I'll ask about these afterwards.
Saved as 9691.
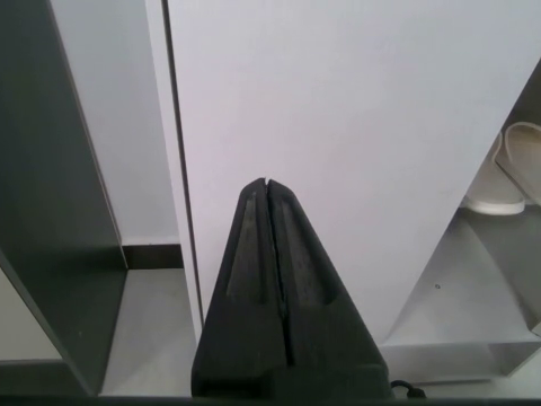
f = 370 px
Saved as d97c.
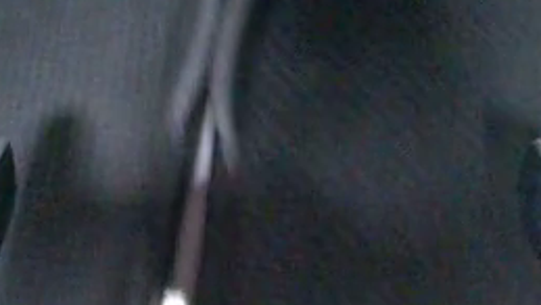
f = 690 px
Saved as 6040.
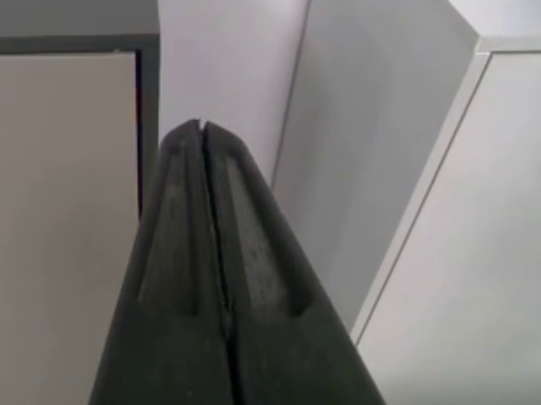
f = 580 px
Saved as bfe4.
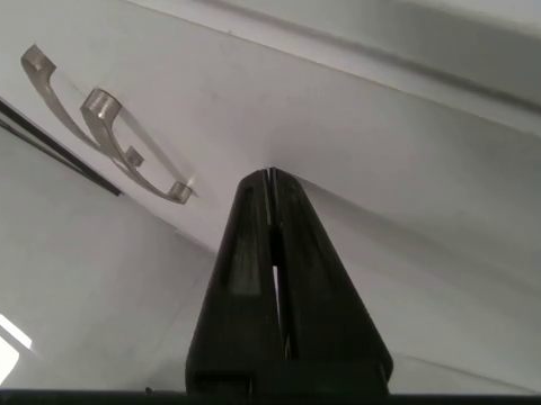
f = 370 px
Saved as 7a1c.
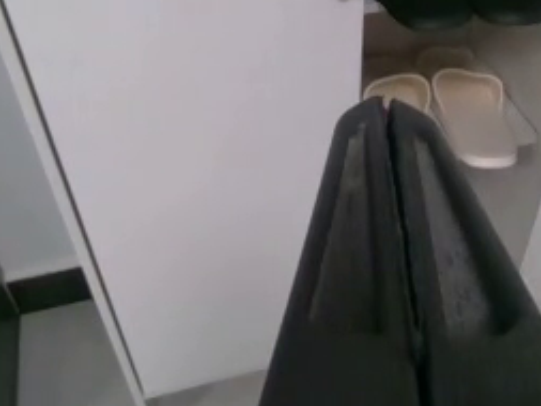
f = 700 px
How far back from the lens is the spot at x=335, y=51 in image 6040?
54.0 centimetres
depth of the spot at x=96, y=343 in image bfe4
87.9 centimetres
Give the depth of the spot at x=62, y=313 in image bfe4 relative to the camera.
90.7 centimetres
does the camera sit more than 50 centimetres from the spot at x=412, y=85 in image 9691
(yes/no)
No
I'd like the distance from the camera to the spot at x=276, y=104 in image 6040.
69.8 centimetres
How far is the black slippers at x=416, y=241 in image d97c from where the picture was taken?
12.8 centimetres
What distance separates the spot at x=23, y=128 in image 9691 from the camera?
38.0 centimetres
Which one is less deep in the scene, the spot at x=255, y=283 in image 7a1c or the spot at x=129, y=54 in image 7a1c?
The spot at x=129, y=54 in image 7a1c
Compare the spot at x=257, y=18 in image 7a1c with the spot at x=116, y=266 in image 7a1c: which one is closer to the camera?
The spot at x=257, y=18 in image 7a1c
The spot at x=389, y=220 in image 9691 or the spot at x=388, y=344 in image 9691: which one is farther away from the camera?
The spot at x=388, y=344 in image 9691
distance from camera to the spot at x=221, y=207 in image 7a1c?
64.2 centimetres
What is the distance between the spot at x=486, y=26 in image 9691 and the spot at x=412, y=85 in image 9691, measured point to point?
5.3 centimetres
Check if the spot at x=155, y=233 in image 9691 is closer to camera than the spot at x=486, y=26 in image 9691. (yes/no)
No
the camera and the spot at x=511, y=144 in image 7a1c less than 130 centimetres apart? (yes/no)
Yes
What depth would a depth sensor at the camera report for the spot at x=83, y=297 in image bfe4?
91.2 centimetres
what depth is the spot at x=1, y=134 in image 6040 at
33.5 centimetres
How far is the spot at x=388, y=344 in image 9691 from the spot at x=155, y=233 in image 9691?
46.2 centimetres
